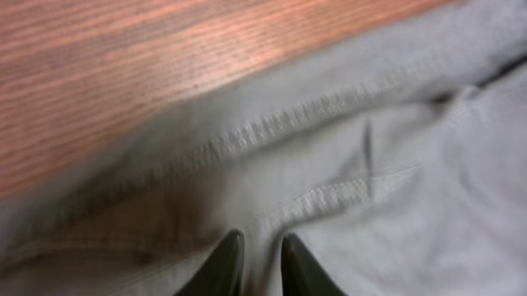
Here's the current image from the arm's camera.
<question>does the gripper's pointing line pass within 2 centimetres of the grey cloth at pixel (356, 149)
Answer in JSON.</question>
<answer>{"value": false}</answer>
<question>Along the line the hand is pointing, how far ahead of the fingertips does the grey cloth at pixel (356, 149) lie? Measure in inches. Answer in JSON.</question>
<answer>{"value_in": 3.0}</answer>
